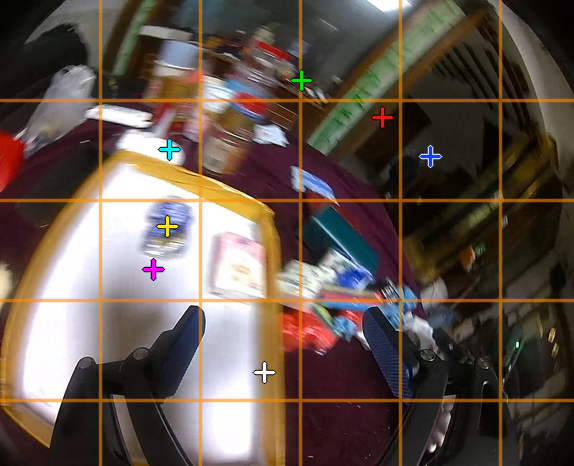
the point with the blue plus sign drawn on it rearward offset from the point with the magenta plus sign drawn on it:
359.6 cm
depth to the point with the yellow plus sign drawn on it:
21.2 cm
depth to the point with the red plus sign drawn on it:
105.7 cm
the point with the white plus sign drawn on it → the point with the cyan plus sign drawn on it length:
35.8 cm
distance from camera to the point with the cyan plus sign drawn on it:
31.2 cm
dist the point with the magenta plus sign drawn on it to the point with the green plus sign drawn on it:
129.7 cm
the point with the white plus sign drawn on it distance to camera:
18.4 cm
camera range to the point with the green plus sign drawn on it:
100.8 cm
